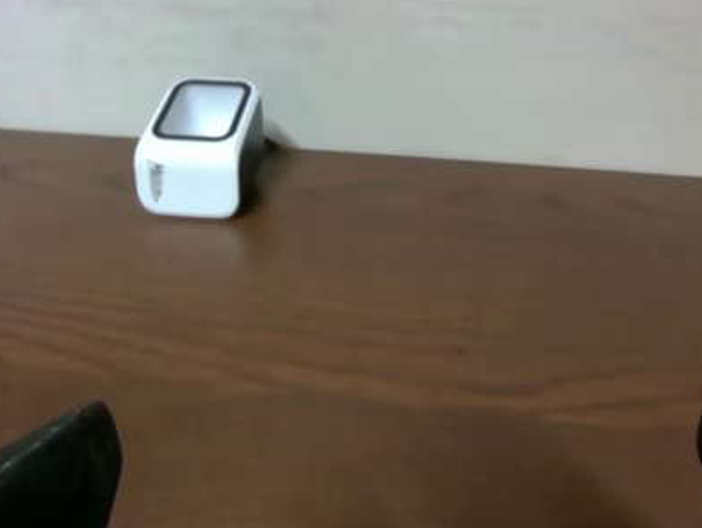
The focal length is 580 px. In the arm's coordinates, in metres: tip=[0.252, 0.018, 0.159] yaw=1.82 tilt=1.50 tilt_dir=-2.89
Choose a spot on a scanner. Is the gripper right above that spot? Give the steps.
Scanner: pixel (202, 152)
Spot straight below the gripper: below the picture
Offset right in the picture ≈ -0.156 m
Offset up in the picture ≈ 0.367 m
Picture right, in the arm's axes = (cos(yaw), sin(yaw)) = (cos(1.82), sin(1.82)) = (-0.247, 0.969)
Picture up, in the arm's axes = (-sin(yaw), cos(yaw)) = (-0.969, -0.247)
Move = offset right × picture right + offset up × picture up = -0.156 × (-0.247, 0.969) + 0.367 × (-0.969, -0.247) = (-0.317, -0.242) m
New position = tip + move = (0.252, 0.018) + (-0.317, -0.242) = (-0.065, -0.224) m
Distance to move = √((-0.317)² + (-0.242)²) = 0.399 m
Lined up (within 0.02 m)? 0.399 ≥ 0.02, so no
